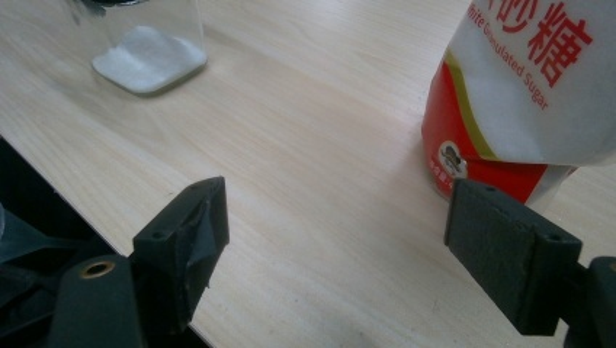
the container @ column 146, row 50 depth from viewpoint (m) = 0.229
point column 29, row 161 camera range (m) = 0.191
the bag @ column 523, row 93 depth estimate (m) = 0.130
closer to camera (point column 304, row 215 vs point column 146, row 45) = point column 304, row 215
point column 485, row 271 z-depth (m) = 0.082
